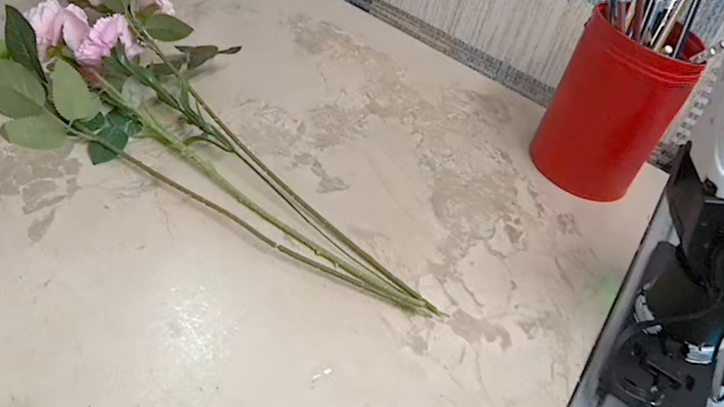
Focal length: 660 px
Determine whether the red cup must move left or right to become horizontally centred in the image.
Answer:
Left.
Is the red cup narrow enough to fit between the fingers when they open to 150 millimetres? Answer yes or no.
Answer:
Yes.
